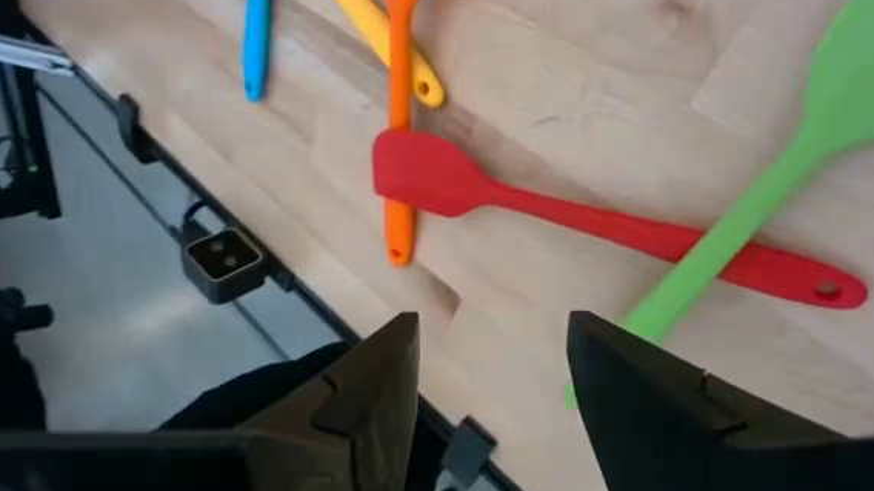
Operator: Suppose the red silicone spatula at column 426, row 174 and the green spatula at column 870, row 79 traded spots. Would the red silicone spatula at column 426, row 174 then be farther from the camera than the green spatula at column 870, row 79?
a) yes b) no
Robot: b
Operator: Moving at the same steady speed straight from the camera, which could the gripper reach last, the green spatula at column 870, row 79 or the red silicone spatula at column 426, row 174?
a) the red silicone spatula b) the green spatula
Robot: a
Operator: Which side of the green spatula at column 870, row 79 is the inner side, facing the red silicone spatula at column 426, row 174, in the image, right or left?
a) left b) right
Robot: a
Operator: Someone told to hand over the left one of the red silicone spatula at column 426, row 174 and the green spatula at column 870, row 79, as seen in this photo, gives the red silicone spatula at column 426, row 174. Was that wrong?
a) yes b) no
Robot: b
